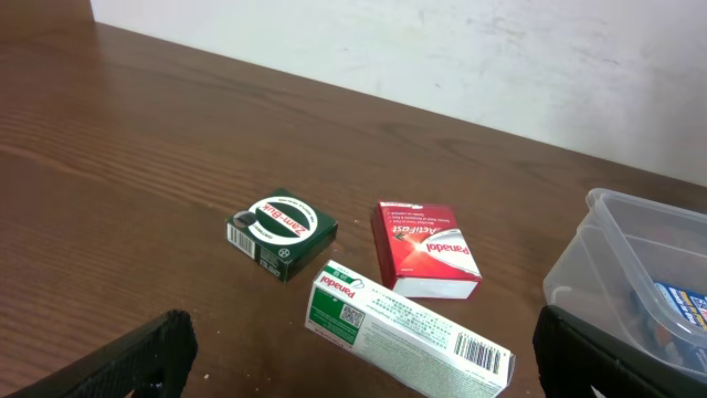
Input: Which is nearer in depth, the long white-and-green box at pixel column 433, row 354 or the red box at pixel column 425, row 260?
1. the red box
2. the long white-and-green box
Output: 2.
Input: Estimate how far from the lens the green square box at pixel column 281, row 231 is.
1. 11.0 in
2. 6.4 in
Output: 1.
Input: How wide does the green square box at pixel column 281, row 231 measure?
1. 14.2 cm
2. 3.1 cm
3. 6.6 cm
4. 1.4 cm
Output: 3.
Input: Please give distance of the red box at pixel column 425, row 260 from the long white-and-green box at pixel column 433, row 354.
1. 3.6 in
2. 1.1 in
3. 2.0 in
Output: 1.
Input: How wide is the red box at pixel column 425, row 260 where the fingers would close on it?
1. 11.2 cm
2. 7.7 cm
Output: 2.
